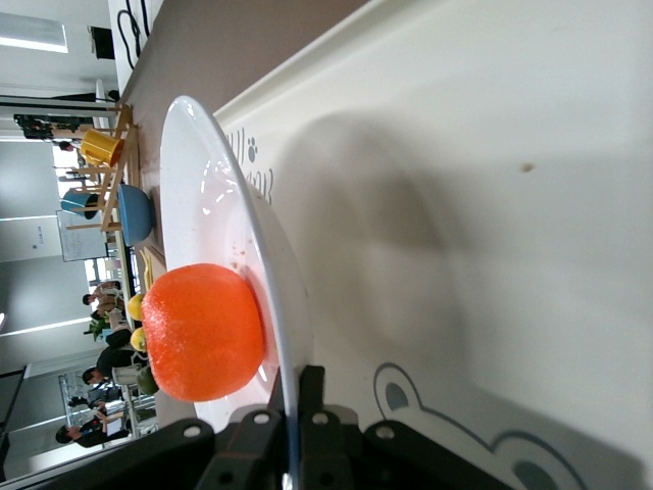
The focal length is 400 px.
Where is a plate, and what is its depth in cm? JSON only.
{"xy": [218, 219], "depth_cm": 24.4}
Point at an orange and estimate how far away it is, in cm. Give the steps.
Position in the image: (202, 327)
Edge pixels: (190, 265), (216, 397)
Size in pixels = sqrt((216 - 190)**2 + (397 - 265)**2) = 135 px
True size ~ 6.9 cm
Distance = focal length * true size / size in pixels = 400 * 6.9 / 135 = 20.4 cm
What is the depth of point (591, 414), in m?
0.10
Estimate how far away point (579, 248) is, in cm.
10.2
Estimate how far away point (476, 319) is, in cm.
13.2
